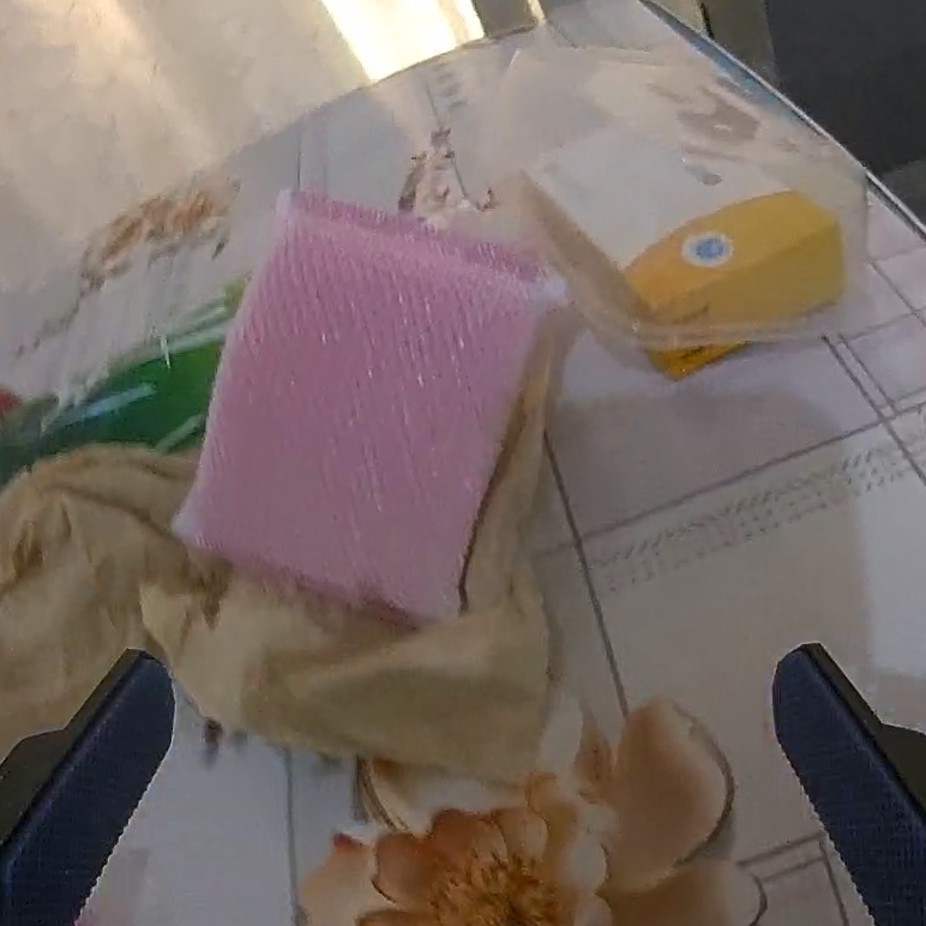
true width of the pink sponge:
8.2 cm
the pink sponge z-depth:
19.7 cm
